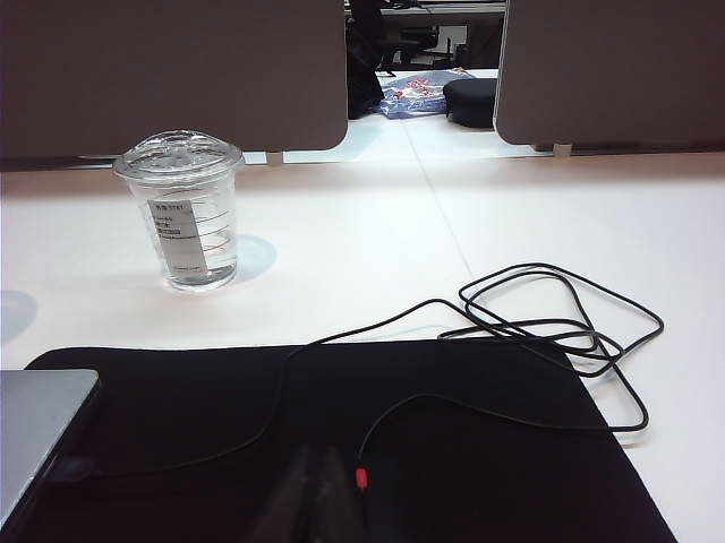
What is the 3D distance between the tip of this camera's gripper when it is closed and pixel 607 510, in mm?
207

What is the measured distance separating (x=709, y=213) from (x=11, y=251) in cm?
71.6

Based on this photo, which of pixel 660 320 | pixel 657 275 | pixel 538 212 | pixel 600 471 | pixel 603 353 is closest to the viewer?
pixel 600 471

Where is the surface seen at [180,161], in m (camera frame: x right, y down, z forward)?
(-0.142, -0.082, 0.388)

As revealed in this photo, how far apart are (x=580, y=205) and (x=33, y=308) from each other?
1.787 feet

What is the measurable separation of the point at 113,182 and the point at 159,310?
1.084 feet

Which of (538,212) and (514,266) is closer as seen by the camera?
(514,266)

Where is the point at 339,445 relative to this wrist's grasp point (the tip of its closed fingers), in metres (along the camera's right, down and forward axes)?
(-0.007, 0.058, 0.185)

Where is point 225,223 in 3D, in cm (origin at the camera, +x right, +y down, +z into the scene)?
(-11.6, -3.8, 41.7)

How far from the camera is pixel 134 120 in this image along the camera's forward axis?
2.174 feet

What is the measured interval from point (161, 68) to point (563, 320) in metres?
0.547

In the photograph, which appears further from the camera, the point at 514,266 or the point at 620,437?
the point at 514,266

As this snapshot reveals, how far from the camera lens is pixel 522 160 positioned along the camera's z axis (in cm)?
72.6

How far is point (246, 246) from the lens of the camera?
504mm

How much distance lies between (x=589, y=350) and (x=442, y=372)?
0.106 meters

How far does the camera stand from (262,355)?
1.144 feet

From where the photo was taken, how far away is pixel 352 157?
0.743 metres

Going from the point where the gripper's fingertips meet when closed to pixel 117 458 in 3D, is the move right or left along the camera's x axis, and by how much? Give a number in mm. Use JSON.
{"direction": "left", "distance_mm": 124}

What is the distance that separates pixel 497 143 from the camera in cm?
80.0

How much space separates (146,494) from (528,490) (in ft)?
0.617

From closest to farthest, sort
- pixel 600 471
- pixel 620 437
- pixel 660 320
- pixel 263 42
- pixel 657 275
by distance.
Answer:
pixel 600 471 → pixel 620 437 → pixel 660 320 → pixel 657 275 → pixel 263 42

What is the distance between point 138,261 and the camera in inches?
18.79

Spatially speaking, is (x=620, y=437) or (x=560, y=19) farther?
(x=560, y=19)

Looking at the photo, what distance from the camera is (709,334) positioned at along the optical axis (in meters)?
0.375

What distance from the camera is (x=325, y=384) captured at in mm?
323

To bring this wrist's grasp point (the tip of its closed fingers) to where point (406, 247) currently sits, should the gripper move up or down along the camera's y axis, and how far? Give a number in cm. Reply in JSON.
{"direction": "up", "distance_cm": 5.9}

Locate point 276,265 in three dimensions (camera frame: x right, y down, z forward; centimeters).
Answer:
(-8.4, -0.4, 46.9)
